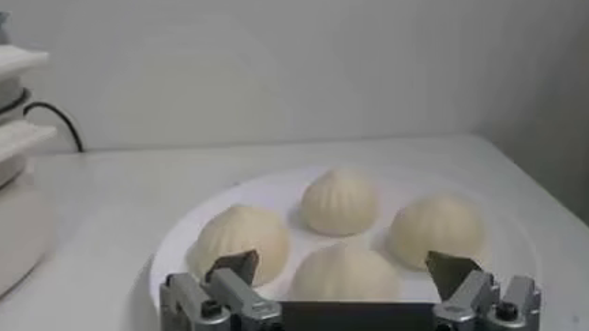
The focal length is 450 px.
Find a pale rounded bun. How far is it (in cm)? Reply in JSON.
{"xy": [246, 228], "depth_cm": 36.9}
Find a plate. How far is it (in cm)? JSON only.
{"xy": [273, 191], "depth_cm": 49.9}
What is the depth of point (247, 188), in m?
0.493
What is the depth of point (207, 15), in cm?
62.0
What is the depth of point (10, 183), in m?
0.372
